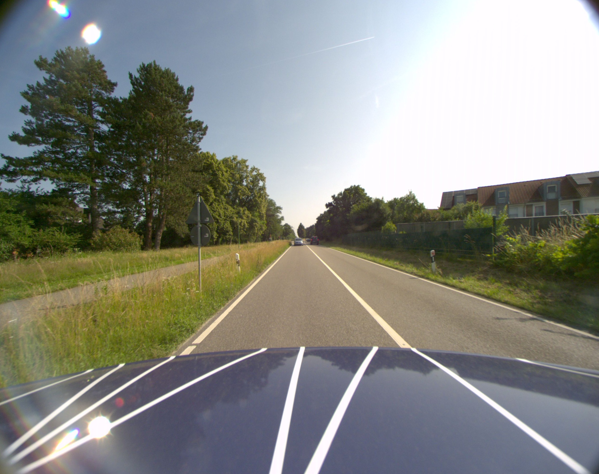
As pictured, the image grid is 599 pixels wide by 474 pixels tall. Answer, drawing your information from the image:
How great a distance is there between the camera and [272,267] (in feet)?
41.9

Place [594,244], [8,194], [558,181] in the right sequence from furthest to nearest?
[558,181] > [8,194] > [594,244]

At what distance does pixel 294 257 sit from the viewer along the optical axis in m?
17.9

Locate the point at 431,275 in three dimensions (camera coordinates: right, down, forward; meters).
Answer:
(5.14, 1.48, 8.30)

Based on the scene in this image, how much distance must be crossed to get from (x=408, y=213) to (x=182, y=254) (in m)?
34.2

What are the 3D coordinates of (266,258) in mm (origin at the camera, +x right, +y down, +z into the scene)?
(-2094, 1352, 13820)

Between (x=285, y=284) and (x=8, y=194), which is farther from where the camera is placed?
(x=8, y=194)

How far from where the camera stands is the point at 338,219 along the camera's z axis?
5416 centimetres

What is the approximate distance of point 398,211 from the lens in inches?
1442

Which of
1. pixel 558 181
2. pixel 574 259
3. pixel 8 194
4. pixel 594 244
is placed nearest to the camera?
pixel 594 244

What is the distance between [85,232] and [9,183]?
6055 millimetres

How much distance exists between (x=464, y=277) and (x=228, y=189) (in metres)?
39.1

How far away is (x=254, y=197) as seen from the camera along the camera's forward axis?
46.3 m

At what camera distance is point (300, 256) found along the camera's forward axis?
18269 mm

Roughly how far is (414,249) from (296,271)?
27.7ft

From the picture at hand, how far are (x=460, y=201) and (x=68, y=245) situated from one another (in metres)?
49.2

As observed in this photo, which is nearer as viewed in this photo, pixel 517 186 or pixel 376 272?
pixel 376 272

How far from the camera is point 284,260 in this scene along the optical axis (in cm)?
1618

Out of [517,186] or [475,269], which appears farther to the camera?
[517,186]

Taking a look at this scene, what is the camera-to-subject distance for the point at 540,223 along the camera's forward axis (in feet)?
78.4

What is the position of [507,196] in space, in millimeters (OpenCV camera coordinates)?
(32020, -6253, 32689)

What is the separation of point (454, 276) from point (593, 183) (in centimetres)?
3957

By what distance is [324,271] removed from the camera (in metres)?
10.3
